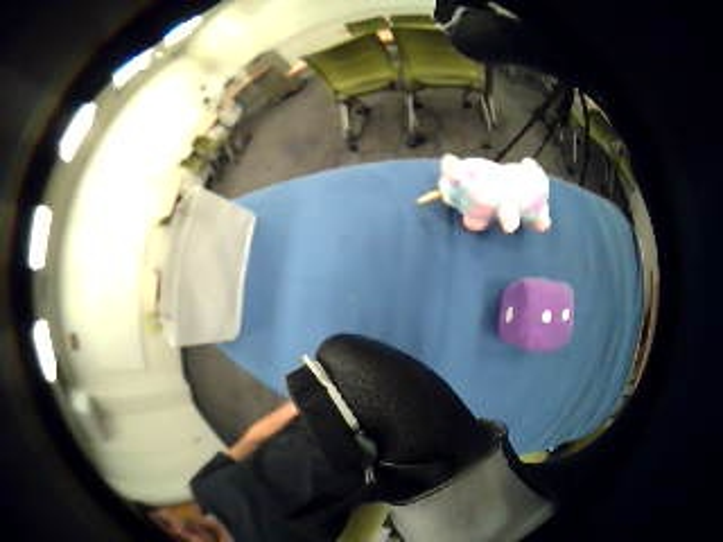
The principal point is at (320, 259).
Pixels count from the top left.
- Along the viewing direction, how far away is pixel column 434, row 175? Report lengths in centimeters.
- Somewhere near 22.5 cm.
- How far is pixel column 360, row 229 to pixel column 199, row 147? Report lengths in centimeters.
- 278.7 cm
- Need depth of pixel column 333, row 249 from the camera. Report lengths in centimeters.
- I'd say 29.3 cm.
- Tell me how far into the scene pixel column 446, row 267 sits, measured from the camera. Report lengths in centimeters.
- The depth is 19.8 cm.
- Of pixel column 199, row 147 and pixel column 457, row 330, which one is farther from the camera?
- It's pixel column 199, row 147.
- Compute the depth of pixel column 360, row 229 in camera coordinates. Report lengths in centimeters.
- 27.4 cm or so.
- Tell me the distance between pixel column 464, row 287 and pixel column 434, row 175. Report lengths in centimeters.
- roughly 17.4 cm
